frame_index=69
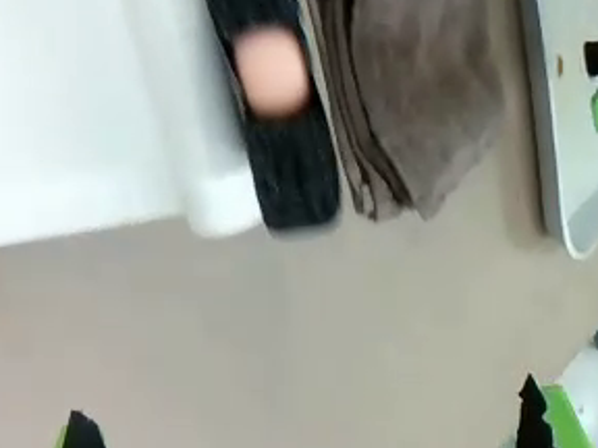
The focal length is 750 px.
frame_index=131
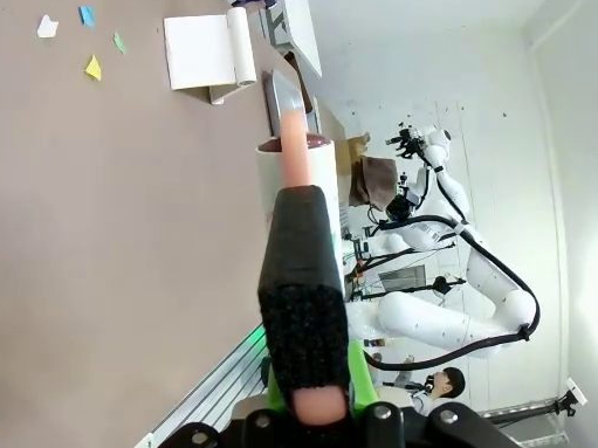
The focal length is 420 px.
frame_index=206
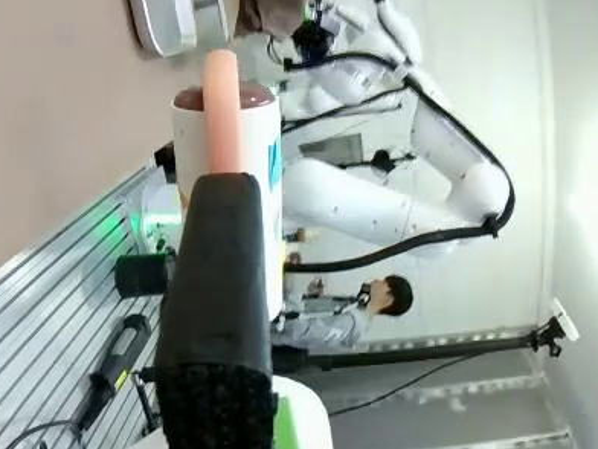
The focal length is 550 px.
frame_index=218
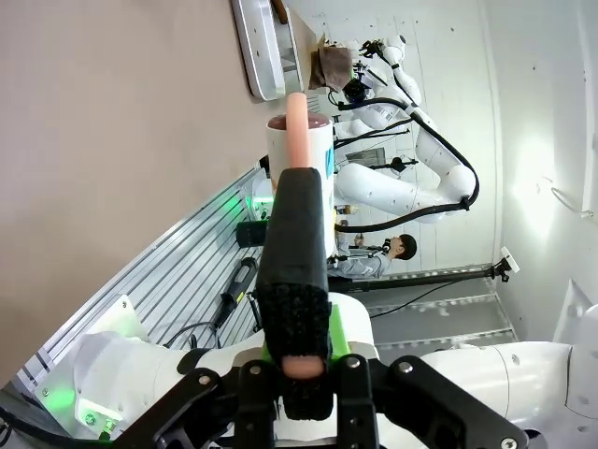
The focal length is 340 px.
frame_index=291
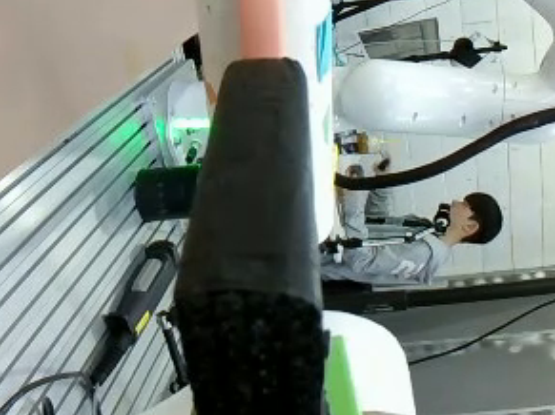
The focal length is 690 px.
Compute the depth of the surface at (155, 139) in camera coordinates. The surface at (155, 139) sits 1.047 m from the camera.
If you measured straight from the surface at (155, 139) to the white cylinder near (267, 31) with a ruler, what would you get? The surface at (155, 139) and the white cylinder near (267, 31) are 0.908 m apart.
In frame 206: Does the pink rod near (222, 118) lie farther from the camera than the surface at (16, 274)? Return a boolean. False
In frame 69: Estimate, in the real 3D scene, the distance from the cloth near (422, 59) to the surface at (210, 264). Taking depth into account, the cloth near (422, 59) and the surface at (210, 264) are 0.188 m apart.
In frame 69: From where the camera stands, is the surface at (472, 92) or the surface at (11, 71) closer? Comparing how far the surface at (472, 92) and the surface at (11, 71) are from the camera, the nearer is the surface at (11, 71).
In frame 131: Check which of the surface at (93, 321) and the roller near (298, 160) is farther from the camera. As for the surface at (93, 321) and the roller near (298, 160), the farther away is the surface at (93, 321).
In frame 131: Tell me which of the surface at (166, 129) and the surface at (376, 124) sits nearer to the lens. Checking the surface at (166, 129) against the surface at (376, 124), the one with less depth is the surface at (166, 129).
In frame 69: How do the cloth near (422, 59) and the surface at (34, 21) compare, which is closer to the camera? Of the surface at (34, 21) and the cloth near (422, 59), the one nearer the lens is the surface at (34, 21).
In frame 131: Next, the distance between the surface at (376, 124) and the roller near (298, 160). Going straight from the surface at (376, 124) to the roller near (298, 160) covers 4.241 m.
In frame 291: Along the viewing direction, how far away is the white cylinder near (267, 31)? The white cylinder near (267, 31) sits 0.161 m from the camera.
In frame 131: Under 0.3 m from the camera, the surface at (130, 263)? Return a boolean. False
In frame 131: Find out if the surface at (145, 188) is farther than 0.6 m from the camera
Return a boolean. False
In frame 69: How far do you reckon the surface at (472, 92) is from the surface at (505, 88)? The actual distance between the surface at (472, 92) and the surface at (505, 88) is close to 0.076 m.
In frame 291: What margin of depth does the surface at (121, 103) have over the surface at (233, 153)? Along the depth axis, the surface at (121, 103) lies beyond the surface at (233, 153) by 0.819 m.
